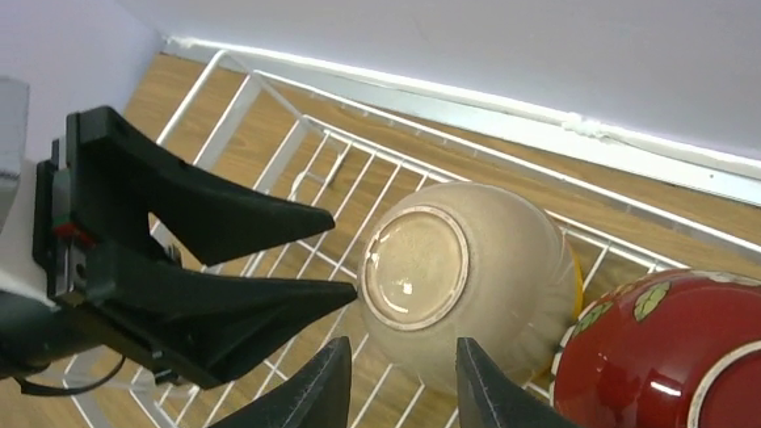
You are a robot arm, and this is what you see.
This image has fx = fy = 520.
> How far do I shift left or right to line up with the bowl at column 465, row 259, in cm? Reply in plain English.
Centering the tool tip on the bowl at column 465, row 259 calls for a sideways translation of 2.5 centimetres to the right.
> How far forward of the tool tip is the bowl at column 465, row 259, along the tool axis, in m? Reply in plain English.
Along the gripper's pointing direction, the bowl at column 465, row 259 lies ahead of the fingertips by 0.070 metres.
